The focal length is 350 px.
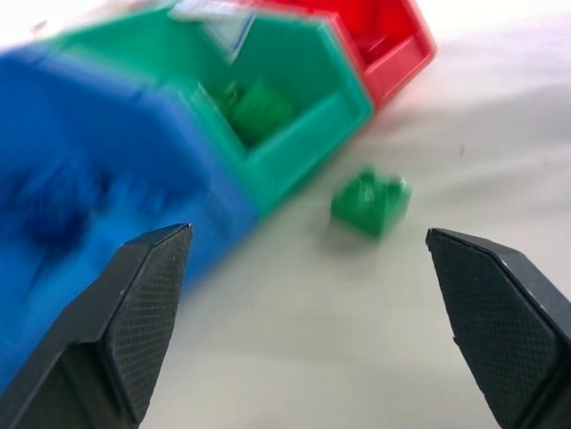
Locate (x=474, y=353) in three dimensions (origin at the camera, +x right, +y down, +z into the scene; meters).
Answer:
(0.042, 0.031, 0.078)

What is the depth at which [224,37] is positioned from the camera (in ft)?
0.90

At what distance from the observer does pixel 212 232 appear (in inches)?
6.00

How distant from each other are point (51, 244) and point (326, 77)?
0.20 meters

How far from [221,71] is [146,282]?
258 mm

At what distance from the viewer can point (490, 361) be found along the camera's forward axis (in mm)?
72

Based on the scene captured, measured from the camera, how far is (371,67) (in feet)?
0.83

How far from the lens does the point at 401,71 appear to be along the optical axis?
0.28 m

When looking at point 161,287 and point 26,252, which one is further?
point 26,252

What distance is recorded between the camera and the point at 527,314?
0.06 meters

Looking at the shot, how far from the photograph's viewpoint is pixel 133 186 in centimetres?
21.1

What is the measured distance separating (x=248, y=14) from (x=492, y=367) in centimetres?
26.2

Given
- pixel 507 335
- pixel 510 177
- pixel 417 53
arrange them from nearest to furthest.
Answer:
pixel 507 335
pixel 510 177
pixel 417 53

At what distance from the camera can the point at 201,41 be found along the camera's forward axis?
286mm

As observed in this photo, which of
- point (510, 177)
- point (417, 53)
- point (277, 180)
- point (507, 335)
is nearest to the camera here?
point (507, 335)

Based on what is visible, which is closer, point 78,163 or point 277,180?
point 277,180

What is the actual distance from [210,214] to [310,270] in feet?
0.20

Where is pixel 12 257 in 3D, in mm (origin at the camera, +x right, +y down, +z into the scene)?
(-154, 24, 196)

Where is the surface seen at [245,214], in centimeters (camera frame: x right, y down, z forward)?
(-1.8, 0.0, 16.4)

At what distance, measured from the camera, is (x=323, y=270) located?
182mm

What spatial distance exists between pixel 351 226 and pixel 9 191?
215mm

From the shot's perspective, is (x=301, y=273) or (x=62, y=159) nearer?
(x=301, y=273)
